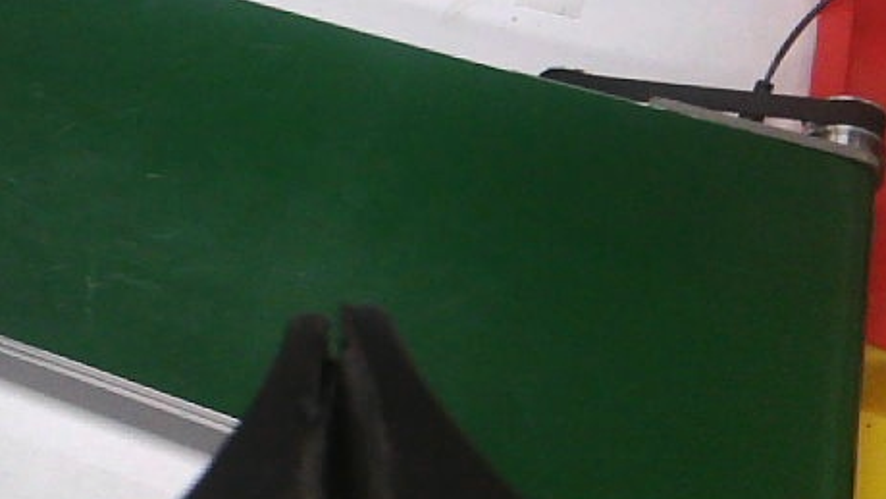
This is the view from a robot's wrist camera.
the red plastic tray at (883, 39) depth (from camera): 42.2 centimetres
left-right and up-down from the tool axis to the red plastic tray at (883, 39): Right: 23.8 centimetres and down: 4.1 centimetres
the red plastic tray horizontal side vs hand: Right
